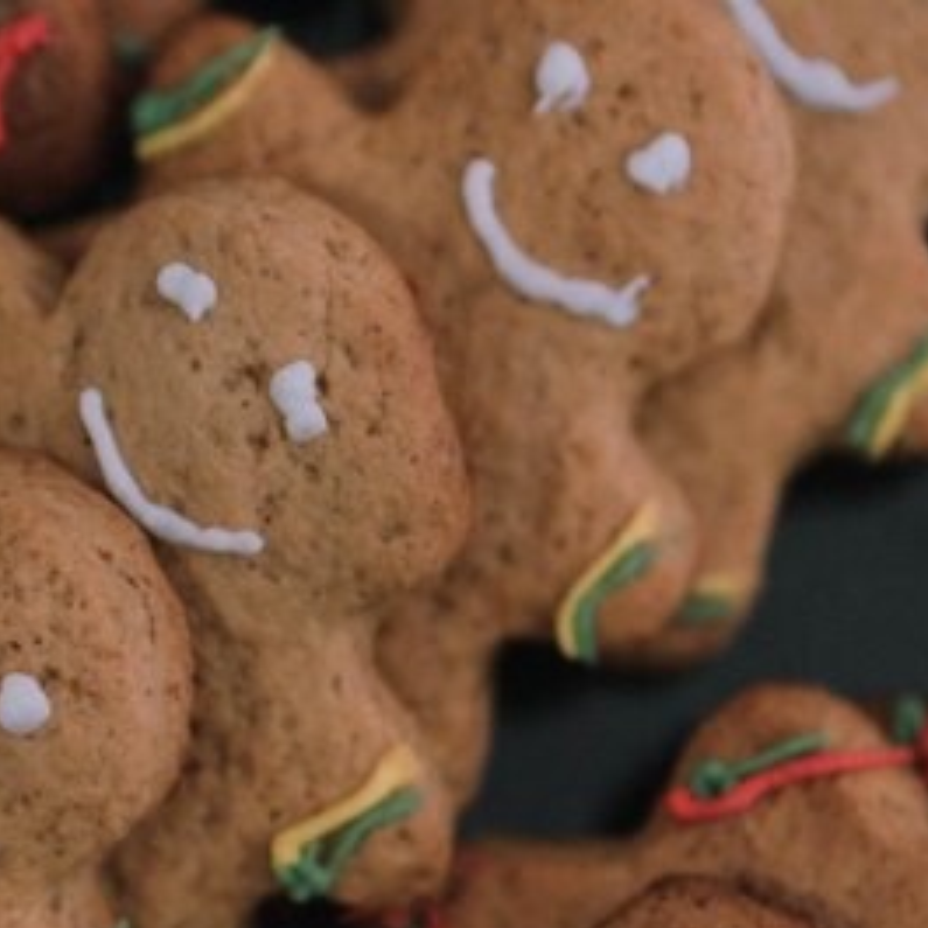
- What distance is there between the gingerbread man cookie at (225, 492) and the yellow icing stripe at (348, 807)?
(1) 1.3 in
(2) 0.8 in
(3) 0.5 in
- (1) 1.3 in
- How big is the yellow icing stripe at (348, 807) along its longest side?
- 0.6 in
